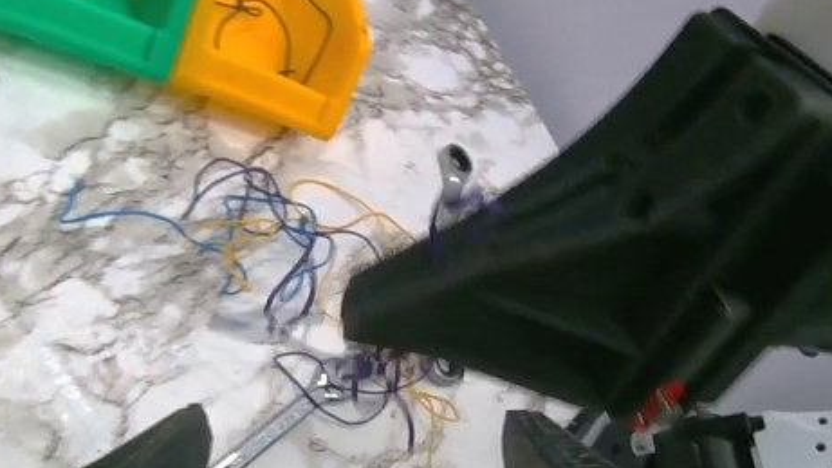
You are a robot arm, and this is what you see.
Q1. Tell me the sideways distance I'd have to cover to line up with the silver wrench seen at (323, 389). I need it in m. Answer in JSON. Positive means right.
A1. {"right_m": -0.036}

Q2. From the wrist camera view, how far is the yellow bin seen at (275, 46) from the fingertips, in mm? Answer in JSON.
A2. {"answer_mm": 449}

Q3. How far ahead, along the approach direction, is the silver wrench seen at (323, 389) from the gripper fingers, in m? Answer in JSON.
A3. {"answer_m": 0.182}

